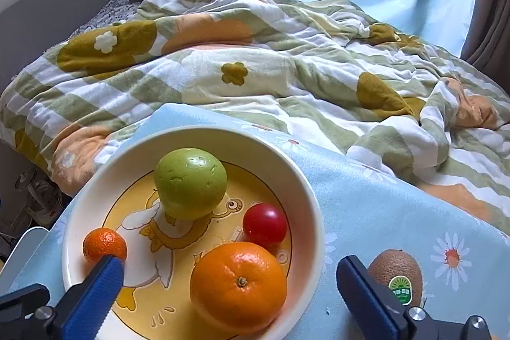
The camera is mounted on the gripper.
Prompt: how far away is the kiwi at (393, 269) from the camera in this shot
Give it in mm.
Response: 140mm

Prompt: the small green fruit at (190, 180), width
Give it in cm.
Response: 5.1cm

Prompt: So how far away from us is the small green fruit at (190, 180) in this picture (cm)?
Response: 17.2cm

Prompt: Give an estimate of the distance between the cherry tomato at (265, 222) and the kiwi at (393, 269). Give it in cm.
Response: 9.7cm

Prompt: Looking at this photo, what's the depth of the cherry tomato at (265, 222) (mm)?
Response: 173mm

